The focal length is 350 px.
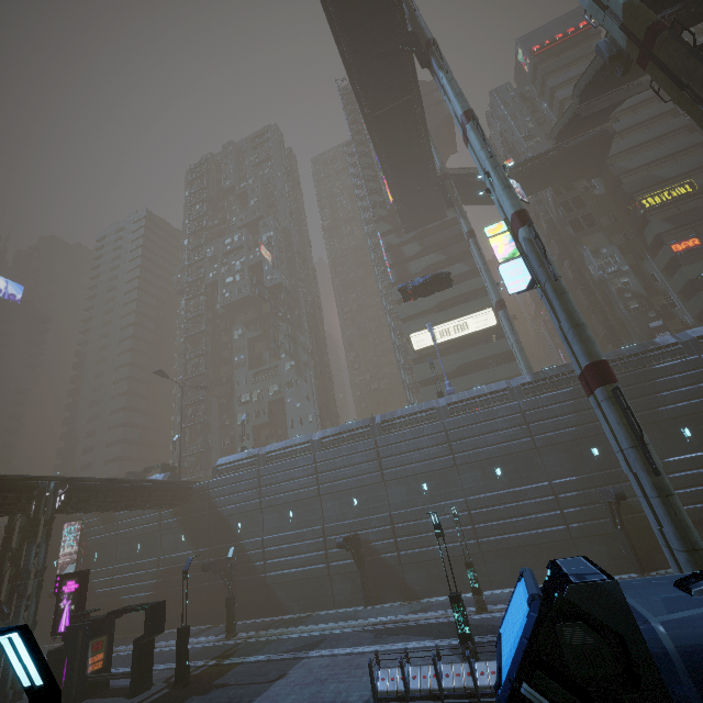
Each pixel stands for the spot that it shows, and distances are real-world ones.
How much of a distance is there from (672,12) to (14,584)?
58.7 metres

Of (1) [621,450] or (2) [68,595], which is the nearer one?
(1) [621,450]

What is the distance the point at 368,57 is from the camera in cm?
3039

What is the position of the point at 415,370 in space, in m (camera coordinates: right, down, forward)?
(7.97, 2.38, 43.59)

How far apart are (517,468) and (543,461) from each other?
1.80m

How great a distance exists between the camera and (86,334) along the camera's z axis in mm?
77375

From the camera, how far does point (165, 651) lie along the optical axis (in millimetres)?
24562

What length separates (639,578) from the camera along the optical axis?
67.7ft

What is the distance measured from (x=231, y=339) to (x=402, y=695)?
54.9 m

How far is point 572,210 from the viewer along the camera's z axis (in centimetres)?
4294

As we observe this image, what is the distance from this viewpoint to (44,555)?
2330 cm

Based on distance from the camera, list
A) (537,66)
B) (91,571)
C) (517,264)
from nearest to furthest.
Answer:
1. (517,264)
2. (91,571)
3. (537,66)

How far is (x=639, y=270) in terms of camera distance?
39094 millimetres

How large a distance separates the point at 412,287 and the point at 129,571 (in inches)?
1538

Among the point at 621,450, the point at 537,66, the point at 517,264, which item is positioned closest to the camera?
the point at 621,450

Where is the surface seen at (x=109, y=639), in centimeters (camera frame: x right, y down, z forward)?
(-1384, 1647, 2008)

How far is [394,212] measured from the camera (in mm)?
53938

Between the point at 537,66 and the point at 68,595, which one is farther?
the point at 537,66

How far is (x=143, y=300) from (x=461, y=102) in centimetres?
7433

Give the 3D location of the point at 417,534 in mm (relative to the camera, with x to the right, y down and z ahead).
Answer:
(5102, 14040, 26984)

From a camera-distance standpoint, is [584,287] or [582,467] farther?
[584,287]

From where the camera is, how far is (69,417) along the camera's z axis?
6881 cm

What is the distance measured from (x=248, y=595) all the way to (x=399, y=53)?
4856 centimetres
